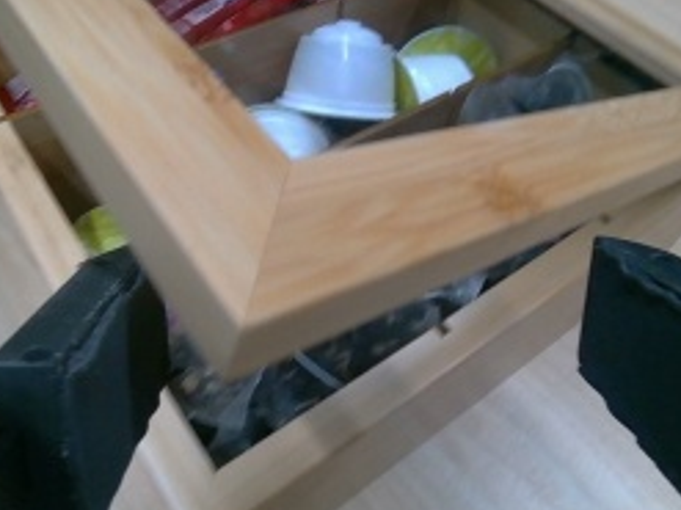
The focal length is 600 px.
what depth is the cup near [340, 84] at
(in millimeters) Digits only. 229
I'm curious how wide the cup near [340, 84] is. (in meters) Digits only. 0.039
